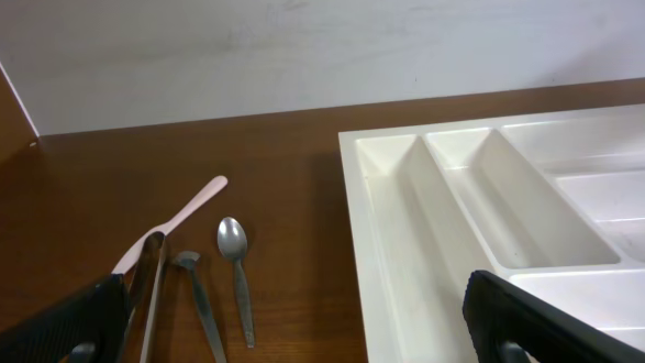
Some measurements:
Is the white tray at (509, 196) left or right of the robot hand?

From what I can see, right.

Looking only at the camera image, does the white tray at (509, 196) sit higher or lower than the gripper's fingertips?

In the camera image, the white tray at (509, 196) appears higher than the gripper's fingertips.

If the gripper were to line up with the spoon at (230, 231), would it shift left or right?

Left, that's it.

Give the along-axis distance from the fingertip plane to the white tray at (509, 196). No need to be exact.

Still 0.24 meters.

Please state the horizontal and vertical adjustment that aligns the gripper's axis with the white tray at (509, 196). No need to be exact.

It's 0.21 meters right and 0.11 meters down.

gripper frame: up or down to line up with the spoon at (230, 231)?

It's down in the gripper's frame.

